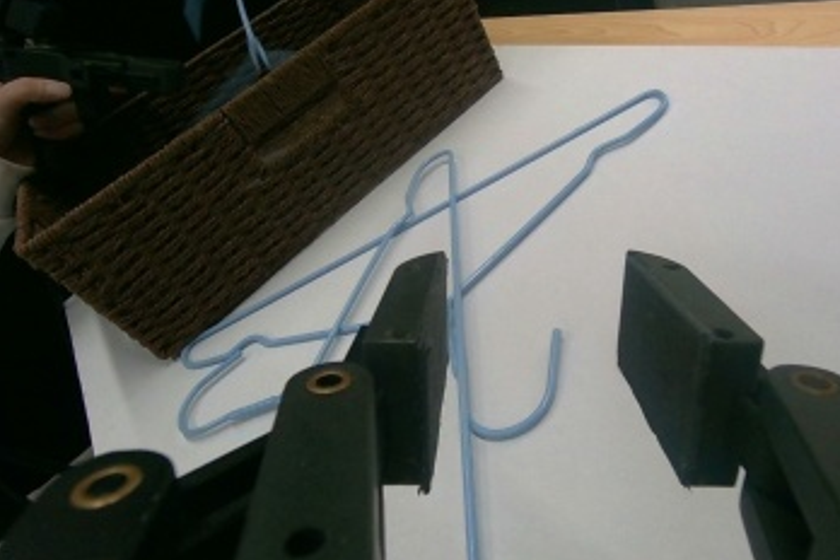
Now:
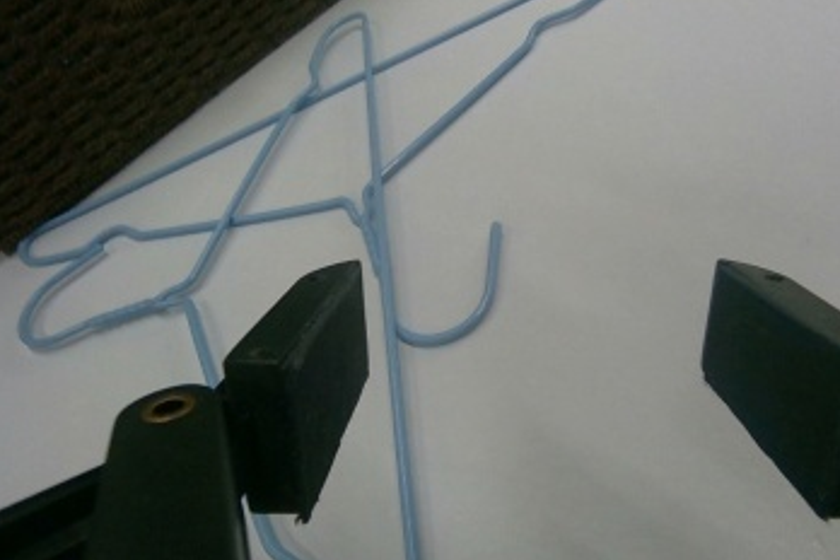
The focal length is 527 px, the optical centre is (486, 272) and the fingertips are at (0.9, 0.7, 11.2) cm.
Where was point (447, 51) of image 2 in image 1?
[519, 179]
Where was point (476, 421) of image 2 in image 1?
[537, 510]
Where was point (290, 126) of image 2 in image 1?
[389, 249]
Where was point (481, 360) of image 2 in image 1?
[541, 455]
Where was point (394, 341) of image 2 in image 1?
[468, 435]
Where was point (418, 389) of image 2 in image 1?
[488, 480]
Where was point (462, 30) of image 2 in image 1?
[532, 159]
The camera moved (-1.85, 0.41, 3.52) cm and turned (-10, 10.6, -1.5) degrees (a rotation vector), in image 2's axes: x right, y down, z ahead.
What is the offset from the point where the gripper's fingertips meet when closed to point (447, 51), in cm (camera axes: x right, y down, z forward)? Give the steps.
Same point in image 1: (519, 179)
Lens distortion: small
Without the rotation = (519, 179) rotated by (10, -10.6, 1.5) degrees = (424, 79)
Disparity in y = 79 - 51 = 28 px
Pixels from centre = 79 - 272 = -193 px
Depth = (focal length · move down - pixels from centre · move ahead) / disparity = (527 · 0.41 - (-193) · 3.52) / 28 = (216.07 - (-679.36)) / 28 = 895.43 / 28 = 32.0 cm
Right of the camera = (x - centre x) · depth / focal length = (447 - 486) · 32.0 / 527 = -2.4 cm
Down from the camera = (y - centre y) · depth / focal length = (51 - 272) · 32.0 / 527 = -13.4 cm
From the fingertips = (right, down, depth) - fingertips = (-2.4, -13.4, 32.0) - (0.9, 0.7, 11.2) = (-3.3, -14.1, 20.8) cm
Between the fingers? no
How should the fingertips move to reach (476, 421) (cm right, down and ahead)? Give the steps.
Same point in image 1: (537, 510)
Lens distortion: small
Without the rotation = (537, 510) rotated by (10, -10.6, 1.5) degrees = (434, 406)
Disparity in x = 434 - 476 = -42 px
Pixels from centre = 434 - 486 = -52 px
Depth = (focal length · move right - pixels from centre · move ahead) / disparity = (527 · (-1.85) - (-52) · 3.52) / (-42) = (-974.95 - (-183.04)) / (-42) = -791.91 / (-42) = 18.9 cm
Right of the camera = (x - centre x) · depth / focal length = (476 - 486) · 18.9 / 527 = -0.4 cm
Down from the camera = (y - centre y) · depth / focal length = (421 - 272) · 18.9 / 527 = 5.3 cm
From the fingertips = (right, down, depth) - fingertips = (-0.4, 5.3, 18.9) - (0.9, 0.7, 11.2) = (-1.3, 4.6, 7.7) cm
Between the fingers? no
